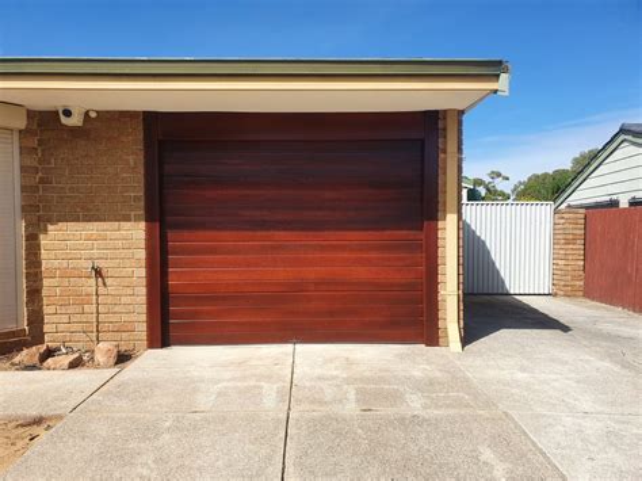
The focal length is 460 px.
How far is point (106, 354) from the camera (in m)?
5.17
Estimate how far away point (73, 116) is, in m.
5.29
